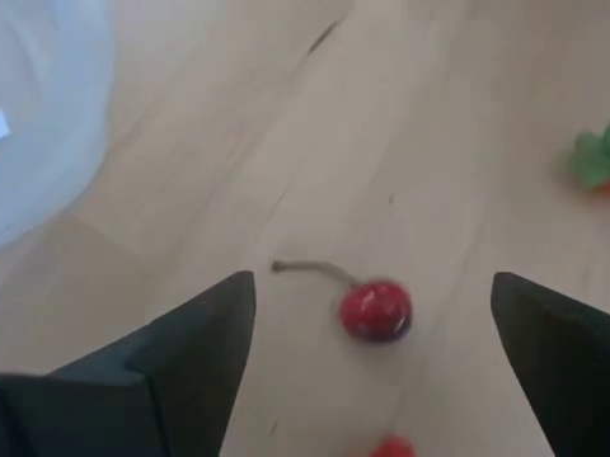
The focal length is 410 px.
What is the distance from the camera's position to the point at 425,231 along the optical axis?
0.535 ft

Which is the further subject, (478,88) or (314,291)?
(478,88)

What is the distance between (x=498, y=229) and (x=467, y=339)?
1.85 inches

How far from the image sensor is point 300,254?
15.8 centimetres

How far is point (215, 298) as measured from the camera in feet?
0.285

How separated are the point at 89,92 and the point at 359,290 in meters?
0.129

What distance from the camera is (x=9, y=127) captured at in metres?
0.160

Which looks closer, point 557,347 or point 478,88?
point 557,347

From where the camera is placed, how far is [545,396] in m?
0.072

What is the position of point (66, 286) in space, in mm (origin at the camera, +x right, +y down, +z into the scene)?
(-84, 20, 151)

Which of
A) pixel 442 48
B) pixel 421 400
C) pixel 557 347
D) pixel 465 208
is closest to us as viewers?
pixel 557 347

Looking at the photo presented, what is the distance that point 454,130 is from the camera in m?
0.176

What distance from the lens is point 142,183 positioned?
0.533ft

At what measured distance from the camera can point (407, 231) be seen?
0.163 m

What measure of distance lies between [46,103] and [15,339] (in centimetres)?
8.7

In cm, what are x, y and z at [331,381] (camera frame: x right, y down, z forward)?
(0.9, 5.4, 14.6)

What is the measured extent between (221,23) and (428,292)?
0.145 meters

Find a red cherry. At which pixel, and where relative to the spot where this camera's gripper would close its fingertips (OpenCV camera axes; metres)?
[375,311], offset (0.007, 0.010, 0.033)
